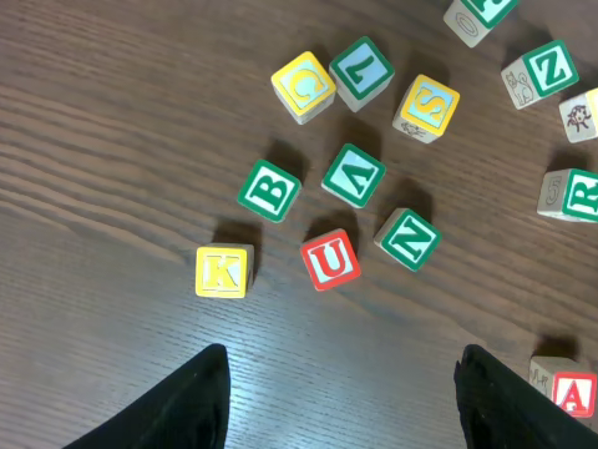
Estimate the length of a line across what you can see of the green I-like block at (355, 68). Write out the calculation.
Actual size ≈ 3.4 cm
Edge pixels: (342, 51), (377, 95)
Size in pixels = √((377 − 342)² + (95 − 51)²) = 56 px
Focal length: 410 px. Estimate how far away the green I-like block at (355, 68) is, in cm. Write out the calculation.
Distance = focal length × actual size ÷ size in pixels = 410 × 3.4 ÷ 56 = 24.9 cm
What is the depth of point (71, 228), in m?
0.268
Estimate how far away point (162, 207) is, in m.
0.271
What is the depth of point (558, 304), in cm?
29.1
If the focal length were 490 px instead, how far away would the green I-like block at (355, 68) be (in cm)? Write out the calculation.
Distance = focal length × actual size ÷ size in pixels = 490 × 3.4 ÷ 56 = 29.8 cm
